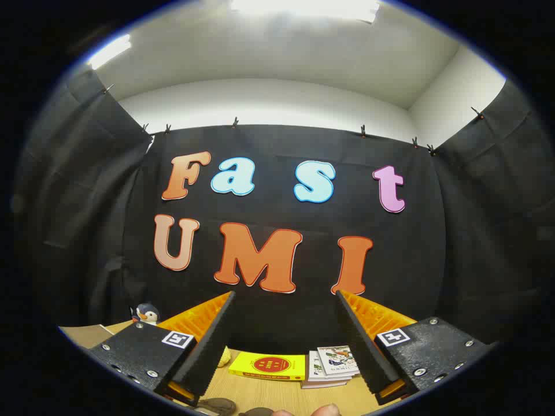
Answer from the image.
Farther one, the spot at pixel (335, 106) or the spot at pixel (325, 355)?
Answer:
The spot at pixel (335, 106).
